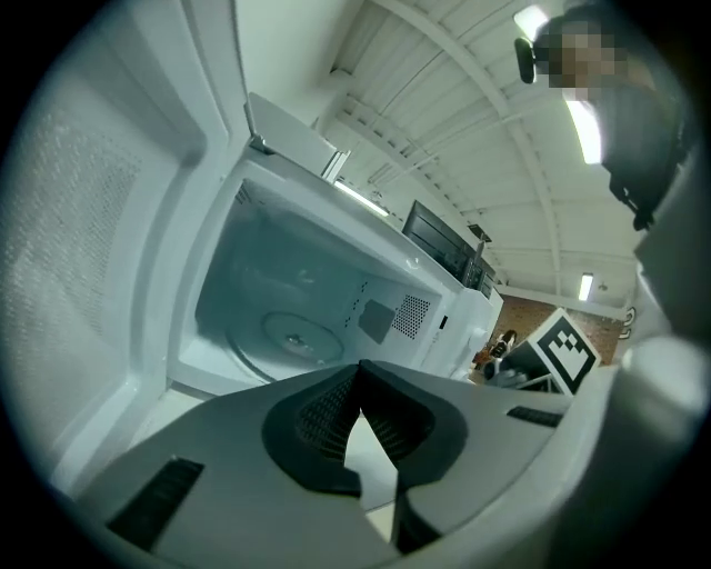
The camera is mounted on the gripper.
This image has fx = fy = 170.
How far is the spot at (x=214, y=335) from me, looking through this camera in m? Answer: 0.176 metres
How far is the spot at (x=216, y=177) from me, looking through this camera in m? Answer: 0.081 metres
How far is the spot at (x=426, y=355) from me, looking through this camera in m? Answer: 0.250 metres
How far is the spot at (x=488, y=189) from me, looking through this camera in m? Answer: 1.839 metres
